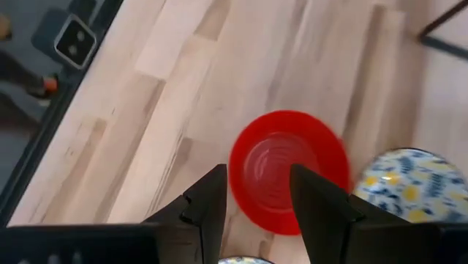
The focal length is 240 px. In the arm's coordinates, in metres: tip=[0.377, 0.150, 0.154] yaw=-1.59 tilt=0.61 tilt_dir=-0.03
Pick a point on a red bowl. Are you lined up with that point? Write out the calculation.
Red bowl: pixel (287, 138)
Where the gripper would land if it went straight down: (243, 185)
Error right in the picture ≈ 0.051 m
Error up in the picture ≈ 0.053 m
Picture right, in the arm's axes = (cos(yaw), sin(yaw)) = (cos(-1.59), sin(-1.59)) = (-0.019, -1.000)
Picture up, in the arm's axes = (-sin(yaw), cos(yaw)) = (1.000, -0.019)
Move = error right × picture right + error up × picture up = 0.051 × (-0.019, -1.000) + 0.053 × (1.000, -0.019) = (0.052, -0.052) m
Target = tip + move = (0.377, 0.150) + (0.052, -0.052) = (0.429, 0.098) m
Length of the move = √(0.052² + (-0.052)²) = 0.074 m
Lined up (within 0.02 m)? 0.074 ≥ 0.02, so no
